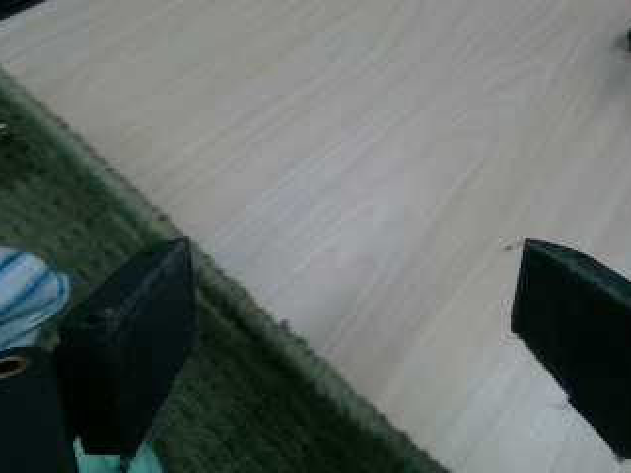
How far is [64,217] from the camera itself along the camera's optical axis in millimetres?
250

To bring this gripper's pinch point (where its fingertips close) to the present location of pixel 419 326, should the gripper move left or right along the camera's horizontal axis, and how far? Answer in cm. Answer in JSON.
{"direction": "right", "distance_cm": 4.6}

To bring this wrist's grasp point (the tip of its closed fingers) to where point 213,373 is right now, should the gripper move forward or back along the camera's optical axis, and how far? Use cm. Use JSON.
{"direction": "forward", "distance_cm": 9.6}

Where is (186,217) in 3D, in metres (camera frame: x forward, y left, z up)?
(0.263, 0.079, 0.011)

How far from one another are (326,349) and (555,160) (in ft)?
0.699

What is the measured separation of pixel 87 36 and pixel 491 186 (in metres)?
0.337

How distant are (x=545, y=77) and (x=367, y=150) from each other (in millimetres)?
175

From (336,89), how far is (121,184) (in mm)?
235

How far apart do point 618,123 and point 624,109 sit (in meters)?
0.019

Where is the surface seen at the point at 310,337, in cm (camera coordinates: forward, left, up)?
(22.8, 0.3, -5.4)

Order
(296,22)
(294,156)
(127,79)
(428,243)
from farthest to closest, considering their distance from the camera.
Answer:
(296,22)
(127,79)
(294,156)
(428,243)

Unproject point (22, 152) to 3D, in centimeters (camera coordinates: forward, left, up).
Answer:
(27.4, 18.8, 5.4)

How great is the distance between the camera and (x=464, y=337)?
231 mm

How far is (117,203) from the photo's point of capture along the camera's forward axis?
0.409 ft

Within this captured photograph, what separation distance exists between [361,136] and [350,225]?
0.075 metres

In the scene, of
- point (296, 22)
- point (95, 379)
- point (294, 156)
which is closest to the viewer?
point (95, 379)

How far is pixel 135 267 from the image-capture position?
8.2 centimetres

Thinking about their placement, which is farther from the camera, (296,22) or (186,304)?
(296,22)

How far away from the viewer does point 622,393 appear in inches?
2.74

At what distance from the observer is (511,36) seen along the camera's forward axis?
1.230 feet

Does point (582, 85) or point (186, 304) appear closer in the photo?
point (186, 304)

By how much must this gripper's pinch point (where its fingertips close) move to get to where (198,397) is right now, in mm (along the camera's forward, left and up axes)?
(90, 66, -69)

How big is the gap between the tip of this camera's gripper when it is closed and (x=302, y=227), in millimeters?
151

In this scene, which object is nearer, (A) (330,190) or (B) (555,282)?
(B) (555,282)

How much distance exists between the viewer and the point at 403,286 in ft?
0.803

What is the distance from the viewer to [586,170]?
0.974 ft

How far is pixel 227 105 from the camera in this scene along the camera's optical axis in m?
0.314
